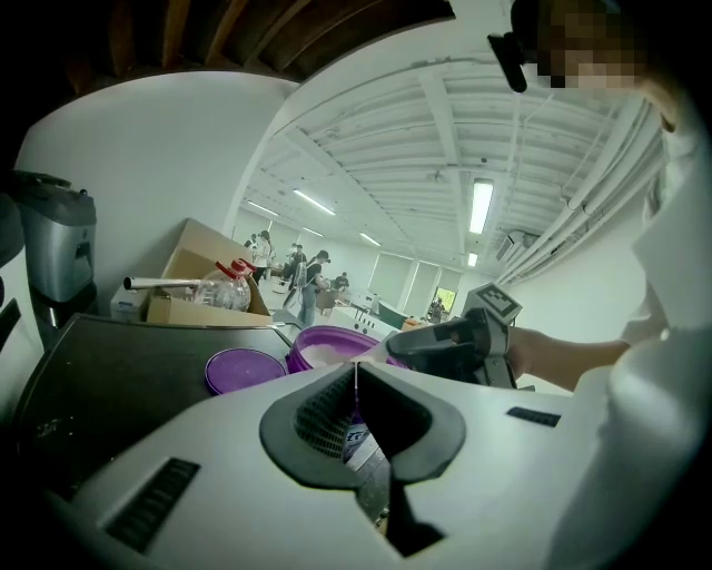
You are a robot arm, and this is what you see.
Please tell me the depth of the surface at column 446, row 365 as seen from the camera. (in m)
0.18 metres
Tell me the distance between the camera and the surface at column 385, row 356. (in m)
0.19 metres
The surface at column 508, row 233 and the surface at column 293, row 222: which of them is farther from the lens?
The surface at column 293, row 222
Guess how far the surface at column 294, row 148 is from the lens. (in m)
2.08 metres
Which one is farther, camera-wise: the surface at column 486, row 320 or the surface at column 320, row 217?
The surface at column 320, row 217
